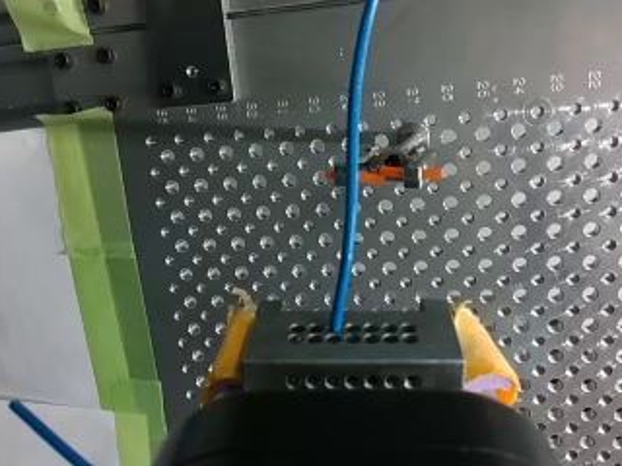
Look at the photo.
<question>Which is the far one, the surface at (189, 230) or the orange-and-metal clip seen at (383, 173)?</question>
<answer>The surface at (189, 230).</answer>
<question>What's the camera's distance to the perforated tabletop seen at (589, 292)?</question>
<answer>It's roughly 34.9 centimetres from the lens.</answer>
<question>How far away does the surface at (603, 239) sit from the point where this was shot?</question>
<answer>Estimated at 33.7 centimetres.</answer>
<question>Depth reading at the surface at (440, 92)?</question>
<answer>Around 34.0 centimetres.</answer>
